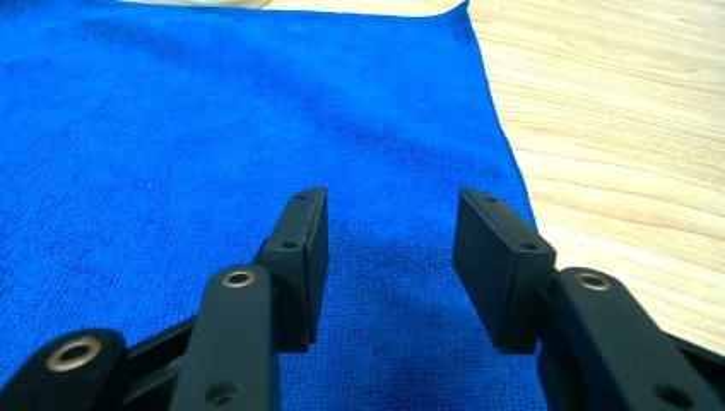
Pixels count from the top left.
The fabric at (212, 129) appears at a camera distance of 17.4 centimetres.
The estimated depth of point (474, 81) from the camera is 20.0 centimetres.
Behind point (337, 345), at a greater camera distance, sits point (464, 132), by 5.5 centimetres.
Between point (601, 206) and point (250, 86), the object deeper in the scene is point (250, 86).
